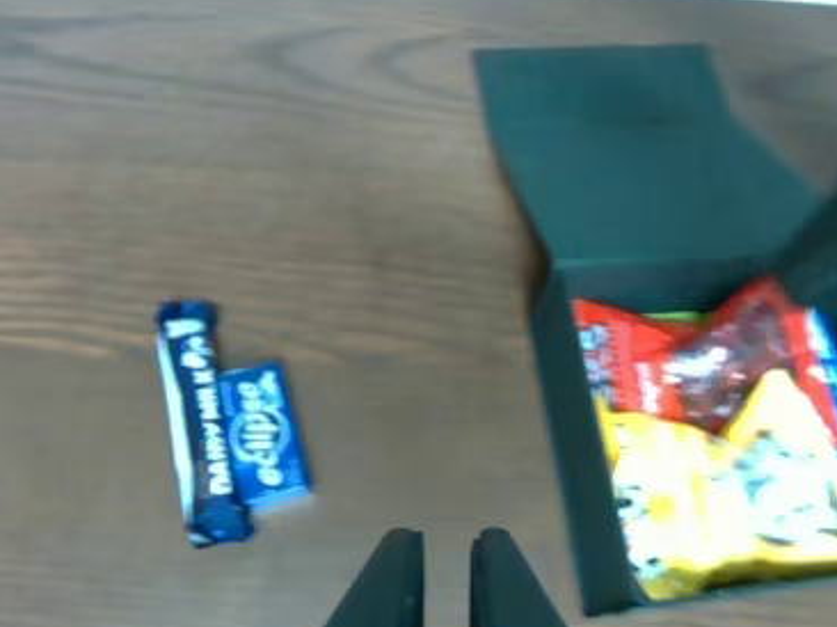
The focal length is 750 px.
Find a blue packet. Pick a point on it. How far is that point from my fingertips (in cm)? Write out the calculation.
Where the fingertips would meet: pixel (434, 567), depth ≈ 9.5 cm
Blue packet: pixel (270, 474), depth ≈ 40.8 cm
Ahead = object depth − fingertip depth = 40.8 − 9.5 = 31.3 cm
Right of the fingertips ≈ -9.3 cm
Down from the fingertips ≈ 6.0 cm
Distance = √(ahead² + right² + down²) = √(31.3² + (-9.3)² + 6.0²) = 33.2 cm
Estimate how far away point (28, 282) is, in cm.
46.7
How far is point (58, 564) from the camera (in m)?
0.40
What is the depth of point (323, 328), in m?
0.47
